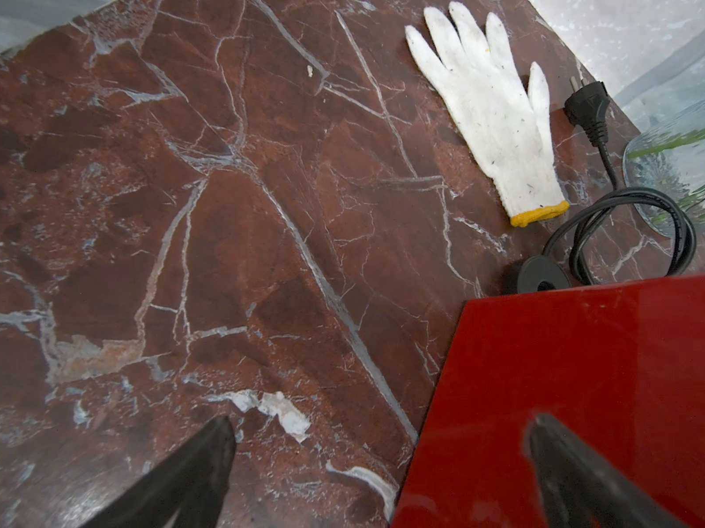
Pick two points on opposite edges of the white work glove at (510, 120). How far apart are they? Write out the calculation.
True size ≈ 19.1 cm
Edges: (456, 29), (564, 210)
Apparent size = √((564 − 456)² + (210 − 29)²) = 211 px
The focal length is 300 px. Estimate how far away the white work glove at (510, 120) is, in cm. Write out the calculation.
Distance from the camera = focal length × true size ÷ apparent size = 300 × 19.1 ÷ 211 = 27.2 cm
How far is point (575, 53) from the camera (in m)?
0.388
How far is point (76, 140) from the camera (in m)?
0.154
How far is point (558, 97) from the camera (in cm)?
32.8
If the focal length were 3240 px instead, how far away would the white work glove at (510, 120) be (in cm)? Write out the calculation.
Distance from the camera = focal length × true size ÷ apparent size = 3240 × 19.1 ÷ 211 = 293.3 cm
